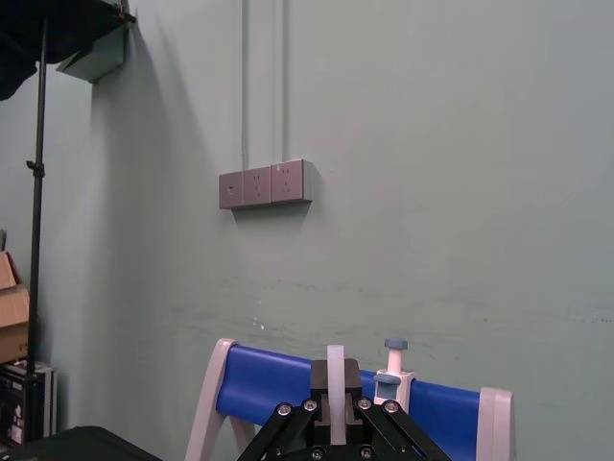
distance from camera to point x=96, y=397 in centimeters? Roughly is fine. Format: JSON
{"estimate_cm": 138}

distance from camera to point x=579, y=223 in centimeters? Roughly is fine. Format: JSON
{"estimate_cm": 56}

distance from camera to point x=469, y=66 in centimeters? Roughly is fine. Format: JSON
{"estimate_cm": 66}

